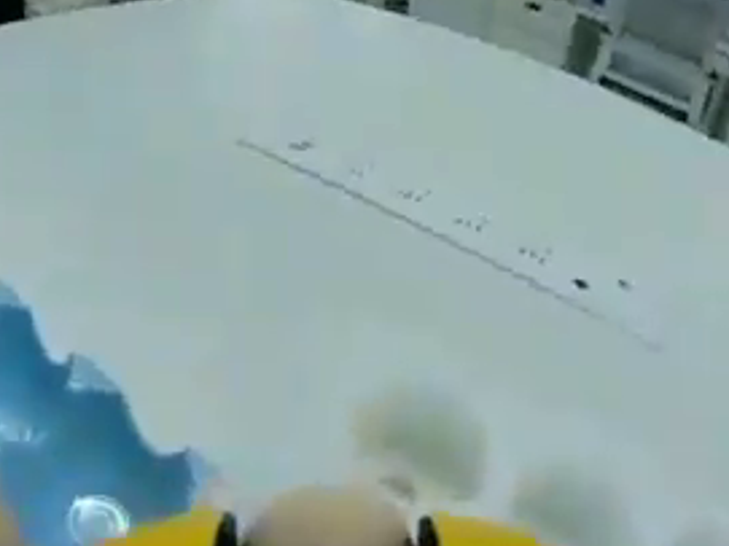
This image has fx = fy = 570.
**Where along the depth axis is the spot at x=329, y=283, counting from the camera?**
26.1 cm

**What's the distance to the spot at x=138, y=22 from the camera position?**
60.0 cm

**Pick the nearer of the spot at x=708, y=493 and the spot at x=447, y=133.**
the spot at x=708, y=493

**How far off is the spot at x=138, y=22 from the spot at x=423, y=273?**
53.3 cm

